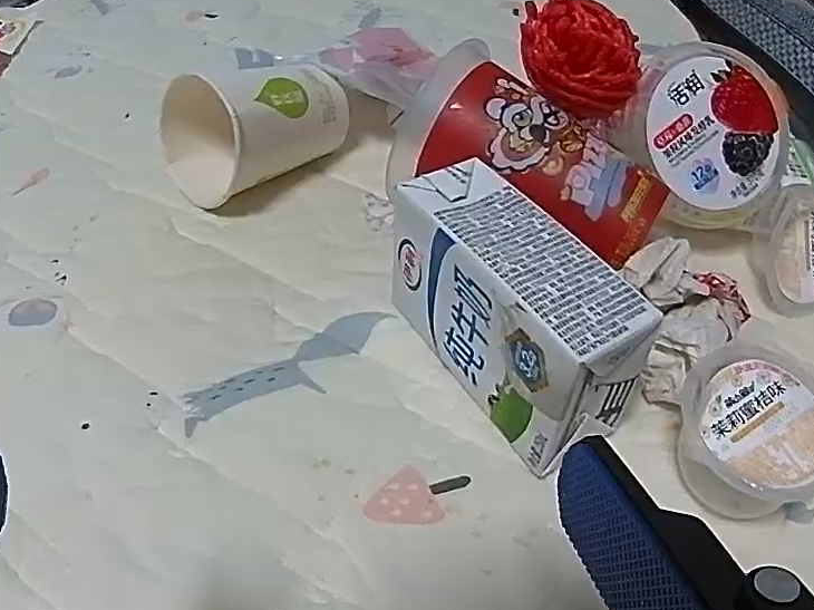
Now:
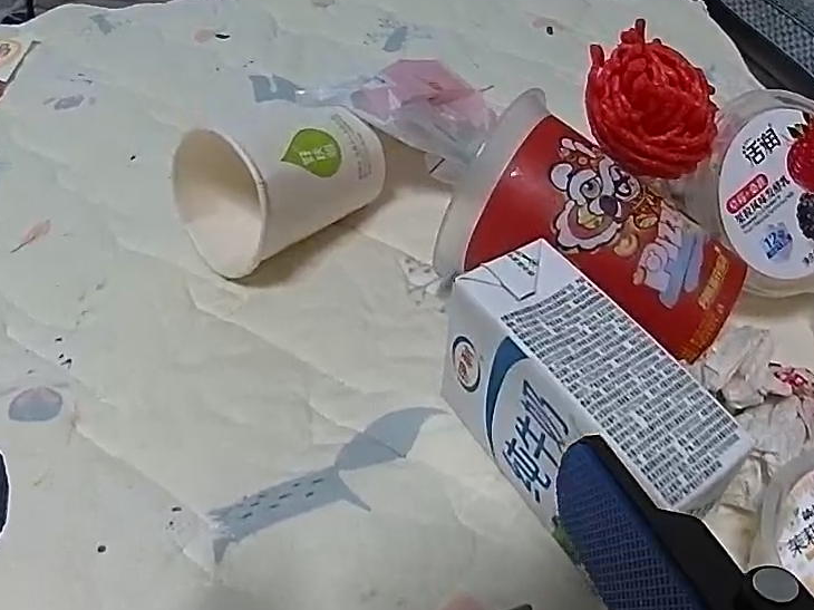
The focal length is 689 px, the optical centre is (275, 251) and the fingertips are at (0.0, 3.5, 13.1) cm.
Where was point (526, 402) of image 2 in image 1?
[458, 287]
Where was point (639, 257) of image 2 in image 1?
[565, 176]
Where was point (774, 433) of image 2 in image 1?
[693, 327]
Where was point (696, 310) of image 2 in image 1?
[619, 223]
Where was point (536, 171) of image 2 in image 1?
[474, 104]
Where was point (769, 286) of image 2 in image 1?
[699, 216]
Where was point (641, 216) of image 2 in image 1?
[568, 142]
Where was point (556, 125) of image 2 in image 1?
[493, 69]
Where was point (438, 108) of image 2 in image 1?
[398, 68]
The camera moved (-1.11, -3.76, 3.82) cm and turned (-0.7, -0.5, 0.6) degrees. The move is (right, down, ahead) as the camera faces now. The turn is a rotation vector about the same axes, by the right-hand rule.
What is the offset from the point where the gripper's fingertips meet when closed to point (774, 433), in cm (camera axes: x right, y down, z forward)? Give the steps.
In image 1: (693, 327)
Lens distortion: too large to triangulate
Depth ~ 18.3 cm
Right of the camera ~ 17.0 cm
Down from the camera ~ 6.2 cm
From the fingertips = (right, down, depth) - fingertips = (17.0, 6.2, 18.3) - (0.0, 3.5, 13.1) = (17.0, 2.7, 5.2) cm
Between the fingers? no
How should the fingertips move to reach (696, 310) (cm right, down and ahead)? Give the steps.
In image 1: (619, 223)
Lens distortion: too large to triangulate
Depth ~ 21.6 cm
Right of the camera ~ 15.3 cm
Down from the camera ~ 2.1 cm
From the fingertips = (right, down, depth) - fingertips = (15.3, 2.1, 21.6) - (0.0, 3.5, 13.1) = (15.3, -1.4, 8.5) cm
Between the fingers? no
